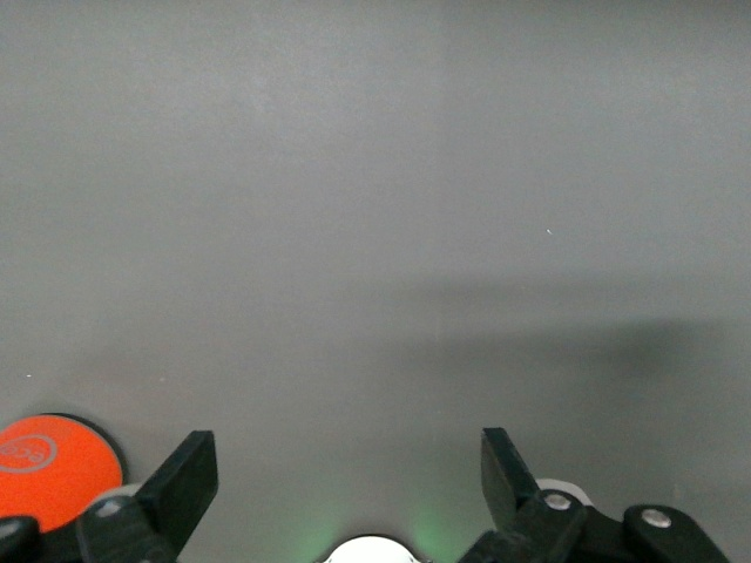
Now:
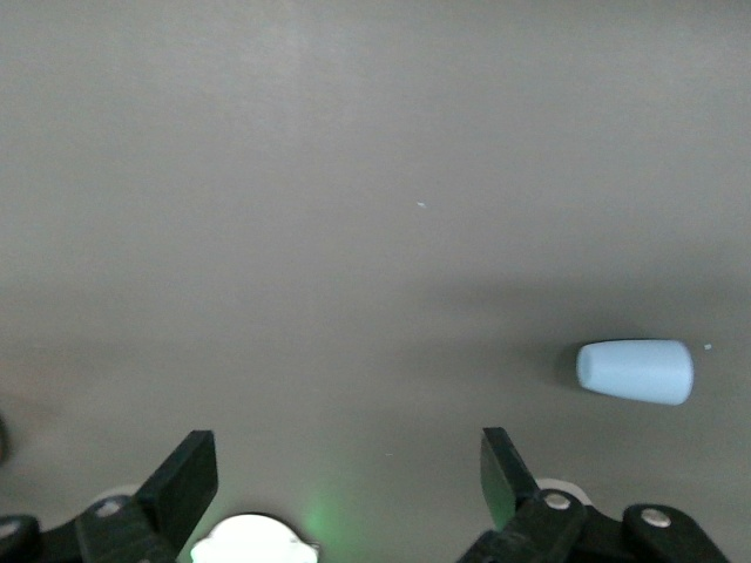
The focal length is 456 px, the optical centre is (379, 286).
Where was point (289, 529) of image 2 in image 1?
[405, 549]
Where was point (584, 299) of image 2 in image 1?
[694, 314]
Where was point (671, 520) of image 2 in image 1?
on the gripper
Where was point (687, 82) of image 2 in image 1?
out of view
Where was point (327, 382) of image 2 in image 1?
[447, 403]
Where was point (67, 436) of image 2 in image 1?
hidden
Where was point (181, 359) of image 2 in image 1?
[303, 386]
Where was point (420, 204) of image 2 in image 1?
[544, 230]
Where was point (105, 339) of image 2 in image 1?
[227, 370]
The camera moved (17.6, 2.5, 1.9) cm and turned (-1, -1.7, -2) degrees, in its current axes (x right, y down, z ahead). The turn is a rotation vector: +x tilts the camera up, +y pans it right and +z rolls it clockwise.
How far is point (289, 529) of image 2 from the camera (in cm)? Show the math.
Match in image 1: (405, 549)
Lens distortion: small
Without the rotation = (405, 549) rotated by (1, 1.7, 2) degrees = (409, 540)
Parallax in x = 409 − 289 = 120 px
Pixels from centre = 409 − 379 = 30 px
Depth = (focal length × move right − pixels from centre × move ahead) ÷ parallax = (456 × 17.6 − 30 × 1.9) ÷ 120 = (8025.6 − 57) ÷ 120 = 7968.6 ÷ 120 = 66.4 cm
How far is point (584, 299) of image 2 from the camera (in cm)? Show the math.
Match in image 1: (694, 314)
Lens distortion: small
Without the rotation = (694, 314) rotated by (1, 1.7, 2) degrees = (713, 318)
Parallax in x = 713 − 584 = 129 px
Pixels from centre = 713 − 379 = 334 px
Depth = (focal length × move right − pixels from centre × move ahead) ÷ parallax = (456 × 17.6 − 334 × 1.9) ÷ 129 = (8025.6 − 634.6) ÷ 129 = 7391 ÷ 129 = 57.3 cm
